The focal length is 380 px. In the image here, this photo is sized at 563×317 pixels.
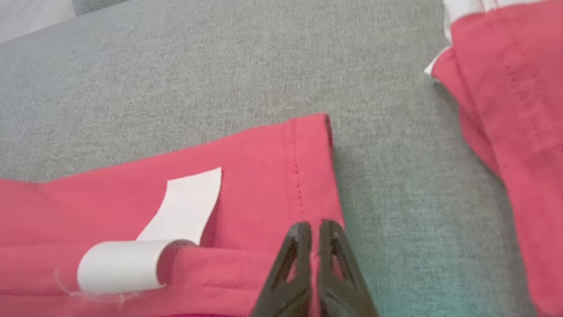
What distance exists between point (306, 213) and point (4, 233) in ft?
0.385

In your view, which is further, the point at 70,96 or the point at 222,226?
the point at 70,96

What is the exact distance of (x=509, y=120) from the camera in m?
0.110

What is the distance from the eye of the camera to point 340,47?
18.9 centimetres

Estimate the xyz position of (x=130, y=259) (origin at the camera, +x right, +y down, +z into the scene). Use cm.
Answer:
(-4.0, 2.7, 10.1)

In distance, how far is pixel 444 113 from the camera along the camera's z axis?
0.147 m

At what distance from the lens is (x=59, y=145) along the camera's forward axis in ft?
0.674

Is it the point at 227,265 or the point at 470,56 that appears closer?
the point at 227,265

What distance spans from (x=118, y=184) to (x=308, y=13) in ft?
0.439

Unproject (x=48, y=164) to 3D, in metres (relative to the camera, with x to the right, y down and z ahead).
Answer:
(-0.117, 0.003, 0.199)

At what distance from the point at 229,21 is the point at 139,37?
2.51 inches

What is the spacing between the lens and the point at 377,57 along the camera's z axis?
0.580ft

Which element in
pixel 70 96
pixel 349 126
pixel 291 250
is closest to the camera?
pixel 291 250

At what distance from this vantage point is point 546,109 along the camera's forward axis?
0.103 meters

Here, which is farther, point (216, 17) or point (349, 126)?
point (216, 17)

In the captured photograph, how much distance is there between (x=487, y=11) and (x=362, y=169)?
70 mm

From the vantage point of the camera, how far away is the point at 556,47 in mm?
106

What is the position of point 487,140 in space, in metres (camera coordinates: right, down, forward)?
(0.069, -0.006, 0.122)

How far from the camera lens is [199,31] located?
0.237 metres

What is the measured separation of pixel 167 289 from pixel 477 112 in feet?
0.356

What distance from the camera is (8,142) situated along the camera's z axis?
223 millimetres

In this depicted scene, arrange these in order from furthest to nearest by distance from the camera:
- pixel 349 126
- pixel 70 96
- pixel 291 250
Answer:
pixel 70 96 > pixel 349 126 > pixel 291 250

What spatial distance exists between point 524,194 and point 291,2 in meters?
0.174
